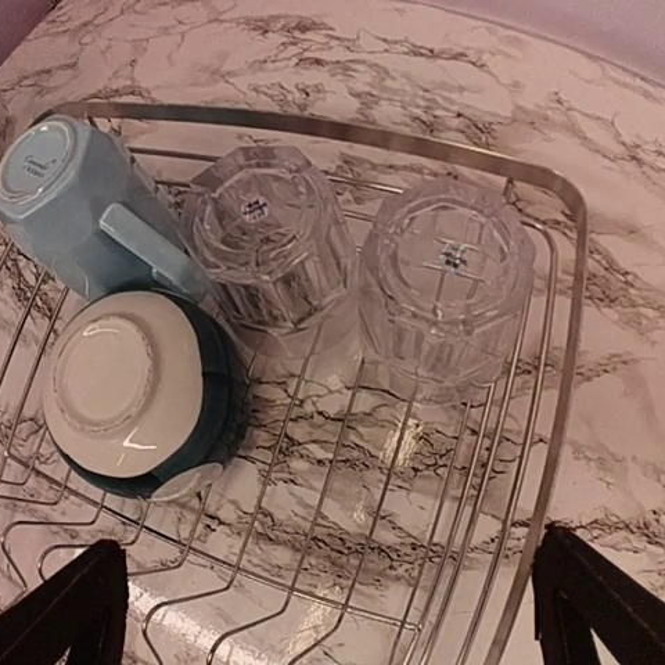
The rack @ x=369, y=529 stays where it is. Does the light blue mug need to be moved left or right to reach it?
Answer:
right
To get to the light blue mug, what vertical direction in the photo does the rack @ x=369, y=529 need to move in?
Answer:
up
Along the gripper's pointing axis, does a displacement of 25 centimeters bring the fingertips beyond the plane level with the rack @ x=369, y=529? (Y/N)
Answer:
Y
